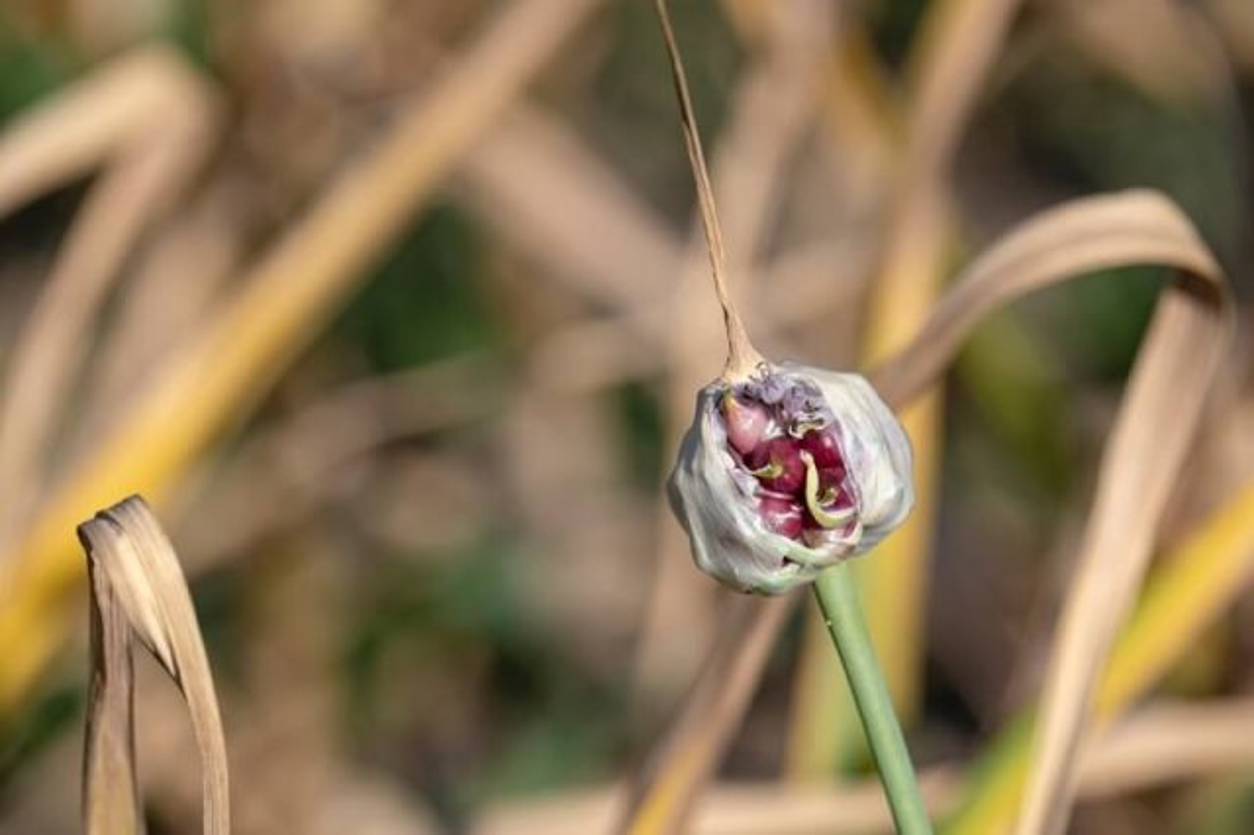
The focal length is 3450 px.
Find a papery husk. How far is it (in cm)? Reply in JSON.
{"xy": [735, 489], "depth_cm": 53.3}
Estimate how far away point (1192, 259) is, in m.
0.692
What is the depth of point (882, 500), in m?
0.536
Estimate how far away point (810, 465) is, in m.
0.539
